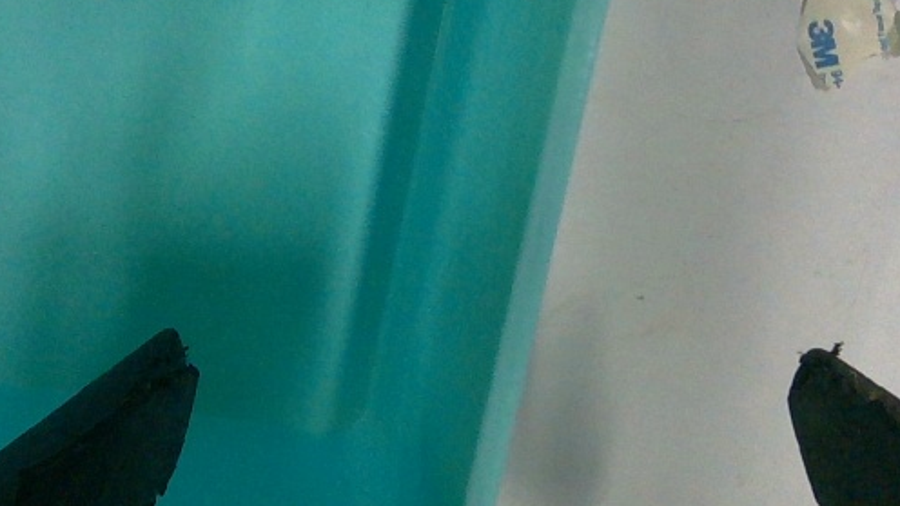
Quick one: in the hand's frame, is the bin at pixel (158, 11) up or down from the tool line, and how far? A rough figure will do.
0.02 metres up

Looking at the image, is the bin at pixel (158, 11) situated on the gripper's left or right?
left

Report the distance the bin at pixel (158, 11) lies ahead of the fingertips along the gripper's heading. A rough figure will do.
0.10 metres

